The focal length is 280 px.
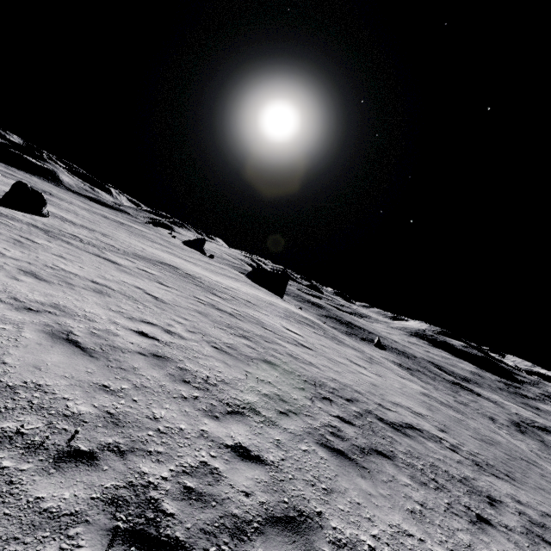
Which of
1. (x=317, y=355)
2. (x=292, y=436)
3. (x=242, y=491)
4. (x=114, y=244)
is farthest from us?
(x=114, y=244)

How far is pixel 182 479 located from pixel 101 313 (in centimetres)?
526

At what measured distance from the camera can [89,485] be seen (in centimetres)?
285

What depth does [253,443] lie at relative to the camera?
4730 mm

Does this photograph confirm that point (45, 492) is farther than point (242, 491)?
No

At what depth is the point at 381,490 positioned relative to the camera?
17.0ft

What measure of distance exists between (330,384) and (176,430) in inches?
282

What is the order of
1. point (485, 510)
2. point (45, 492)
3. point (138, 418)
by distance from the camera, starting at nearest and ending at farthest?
point (45, 492)
point (138, 418)
point (485, 510)

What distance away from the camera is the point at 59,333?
5.34 meters

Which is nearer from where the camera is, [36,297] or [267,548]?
[267,548]

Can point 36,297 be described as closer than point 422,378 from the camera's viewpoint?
Yes

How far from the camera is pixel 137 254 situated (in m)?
24.0

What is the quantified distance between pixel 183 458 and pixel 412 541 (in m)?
3.78

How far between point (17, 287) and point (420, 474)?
34.6ft

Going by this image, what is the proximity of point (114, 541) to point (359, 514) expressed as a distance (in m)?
3.53

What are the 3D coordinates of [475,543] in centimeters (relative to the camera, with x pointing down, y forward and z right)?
(484, 497, 361)

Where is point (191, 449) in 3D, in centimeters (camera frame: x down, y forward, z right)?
(251, 396, -121)

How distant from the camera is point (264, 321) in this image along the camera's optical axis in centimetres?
1678

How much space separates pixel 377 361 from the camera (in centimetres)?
2591

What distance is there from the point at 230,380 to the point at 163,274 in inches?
517

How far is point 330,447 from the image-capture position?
581 centimetres

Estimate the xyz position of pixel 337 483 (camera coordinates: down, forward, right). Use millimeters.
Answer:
(3582, 4746, 1060)

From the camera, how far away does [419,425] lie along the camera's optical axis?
35.0ft
